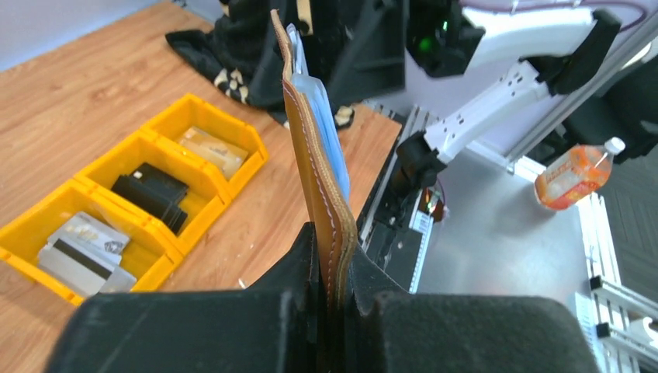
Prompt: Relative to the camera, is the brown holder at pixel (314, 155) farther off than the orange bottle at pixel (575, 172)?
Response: no

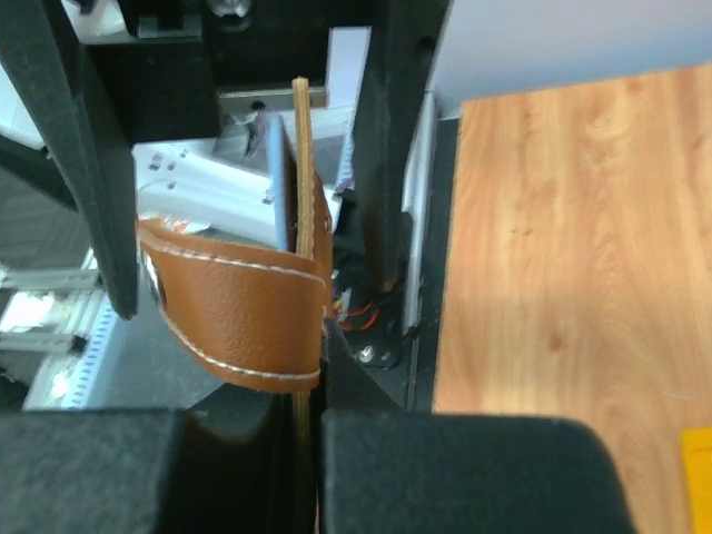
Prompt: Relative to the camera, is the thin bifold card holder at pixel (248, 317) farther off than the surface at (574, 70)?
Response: no

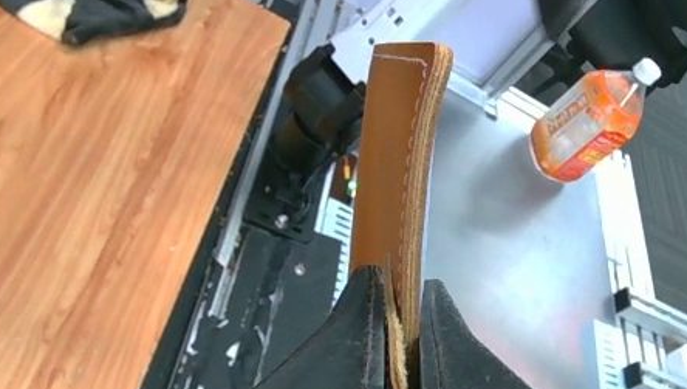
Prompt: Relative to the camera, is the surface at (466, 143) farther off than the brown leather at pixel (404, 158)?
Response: yes

